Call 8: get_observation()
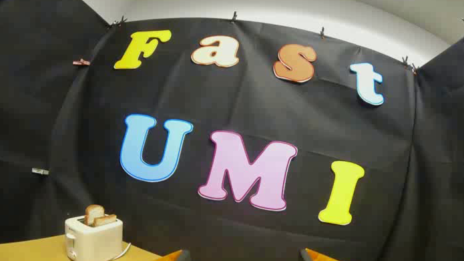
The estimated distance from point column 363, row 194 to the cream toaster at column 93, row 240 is ninety-eight centimetres.
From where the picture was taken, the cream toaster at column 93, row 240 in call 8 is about forty-nine centimetres away.
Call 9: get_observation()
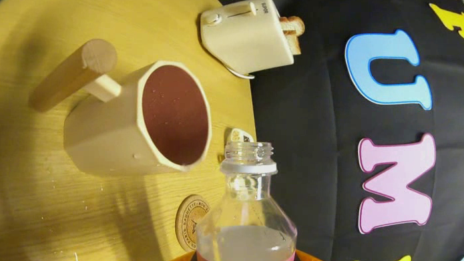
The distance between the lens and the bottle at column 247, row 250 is nine centimetres.
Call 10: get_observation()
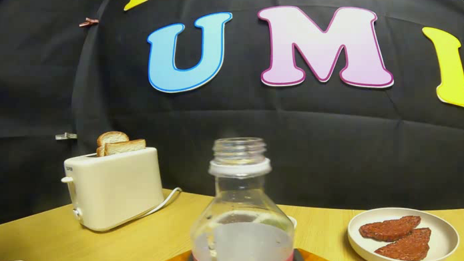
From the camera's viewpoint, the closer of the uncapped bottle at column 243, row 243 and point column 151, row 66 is the uncapped bottle at column 243, row 243.
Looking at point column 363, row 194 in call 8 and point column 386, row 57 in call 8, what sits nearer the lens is point column 363, row 194 in call 8.
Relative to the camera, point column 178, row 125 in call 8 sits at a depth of eighty-nine centimetres.
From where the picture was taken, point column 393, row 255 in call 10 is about nineteen centimetres away.
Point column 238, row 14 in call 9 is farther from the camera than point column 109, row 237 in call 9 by twenty-three centimetres.
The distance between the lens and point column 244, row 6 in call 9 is thirty-six centimetres.
